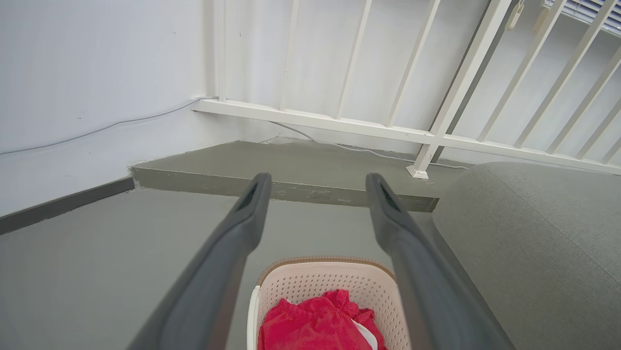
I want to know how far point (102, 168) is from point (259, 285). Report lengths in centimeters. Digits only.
55.5

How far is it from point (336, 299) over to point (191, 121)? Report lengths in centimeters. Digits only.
64.8

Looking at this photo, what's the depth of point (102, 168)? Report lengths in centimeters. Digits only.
61.4

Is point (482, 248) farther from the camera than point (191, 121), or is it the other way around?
point (191, 121)

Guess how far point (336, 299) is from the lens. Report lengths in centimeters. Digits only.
48.5

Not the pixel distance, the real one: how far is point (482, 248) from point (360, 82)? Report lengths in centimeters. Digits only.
62.2

